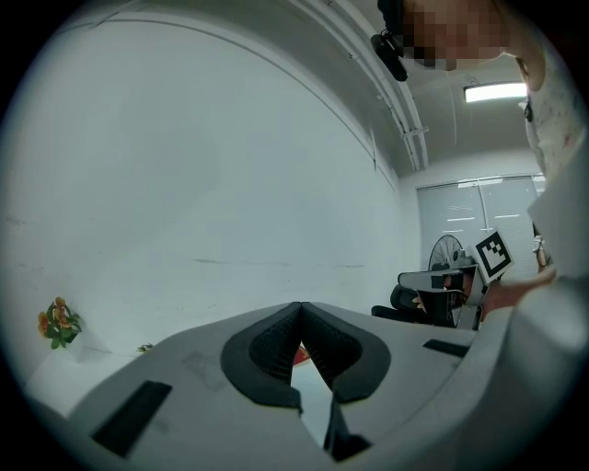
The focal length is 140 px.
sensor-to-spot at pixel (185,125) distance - 11.2 inches
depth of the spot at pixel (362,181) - 38.6 inches
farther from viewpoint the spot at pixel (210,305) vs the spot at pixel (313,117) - the spot at pixel (313,117)
